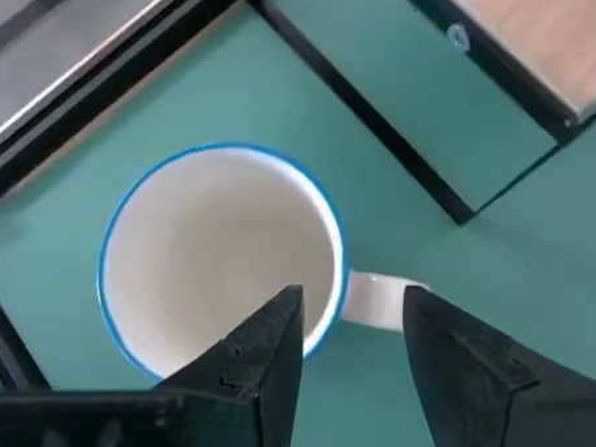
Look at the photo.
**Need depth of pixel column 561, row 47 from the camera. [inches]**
Around 9.2 in.

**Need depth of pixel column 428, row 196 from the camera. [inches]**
Around 9.3 in.

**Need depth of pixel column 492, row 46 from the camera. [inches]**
Around 9.4 in.

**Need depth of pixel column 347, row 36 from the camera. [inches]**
Around 10.1 in.

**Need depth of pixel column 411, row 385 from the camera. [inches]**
Around 8.8 in.

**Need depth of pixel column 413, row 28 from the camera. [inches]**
Around 9.8 in.

